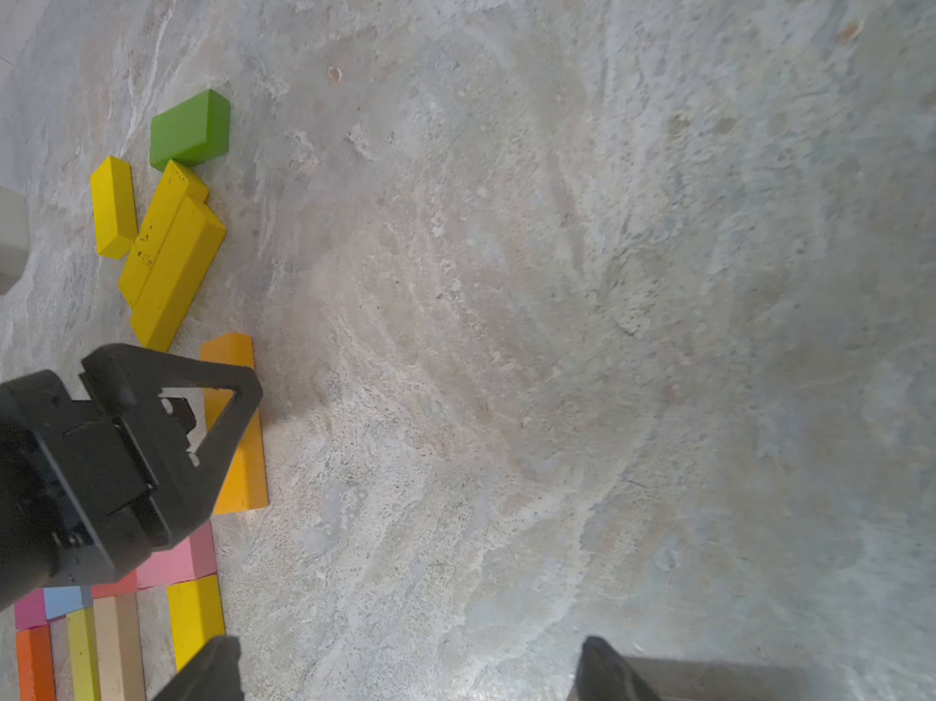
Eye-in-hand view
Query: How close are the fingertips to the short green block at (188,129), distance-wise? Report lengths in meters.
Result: The short green block at (188,129) is 0.299 m away.
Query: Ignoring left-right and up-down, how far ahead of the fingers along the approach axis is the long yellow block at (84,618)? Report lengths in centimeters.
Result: Approx. 16.1 cm.
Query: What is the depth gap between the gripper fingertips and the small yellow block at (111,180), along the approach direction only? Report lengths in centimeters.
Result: Something like 29.3 cm.
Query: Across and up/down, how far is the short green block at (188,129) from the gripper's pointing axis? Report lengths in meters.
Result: To line the gripper up with the short green block at (188,129) in its own frame, it should move 0.132 m to the left and 0.097 m up.
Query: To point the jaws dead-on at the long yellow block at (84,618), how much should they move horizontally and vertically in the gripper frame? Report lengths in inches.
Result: Aligning the claw with the long yellow block at (84,618) in the end effector's frame takes 9.0 in to the left and 7.5 in down.
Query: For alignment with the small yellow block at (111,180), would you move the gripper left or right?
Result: I'd say left.
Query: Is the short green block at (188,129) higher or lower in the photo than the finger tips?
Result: In the photo, the short green block at (188,129) appears higher than the finger tips.
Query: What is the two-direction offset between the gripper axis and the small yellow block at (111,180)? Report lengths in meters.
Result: The sideways and vertical offset from the gripper's axis to the small yellow block at (111,180) is 0.211 m to the left and 0.068 m up.
